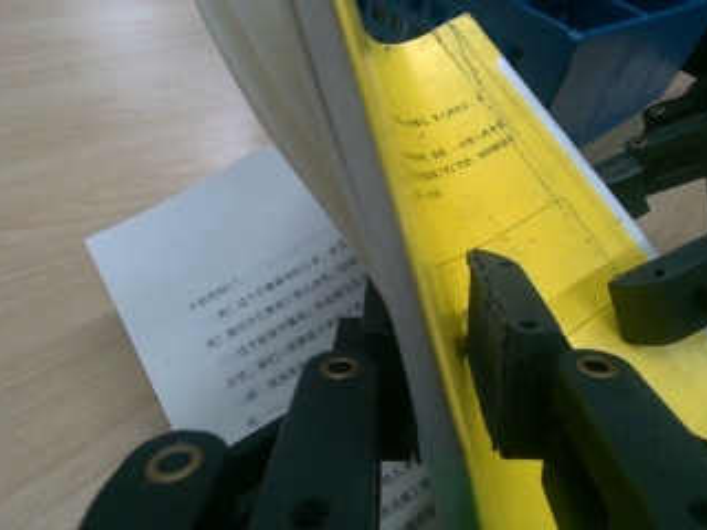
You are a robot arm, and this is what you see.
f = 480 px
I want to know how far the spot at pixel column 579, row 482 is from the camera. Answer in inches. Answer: 2.5
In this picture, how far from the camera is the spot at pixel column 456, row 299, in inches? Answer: 4.6
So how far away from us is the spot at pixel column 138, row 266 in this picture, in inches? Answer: 6.7
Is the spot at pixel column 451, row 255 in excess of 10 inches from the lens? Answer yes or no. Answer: No.
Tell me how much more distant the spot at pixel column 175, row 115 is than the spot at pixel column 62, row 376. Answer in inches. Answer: 4.2
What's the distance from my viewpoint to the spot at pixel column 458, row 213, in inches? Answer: 5.2
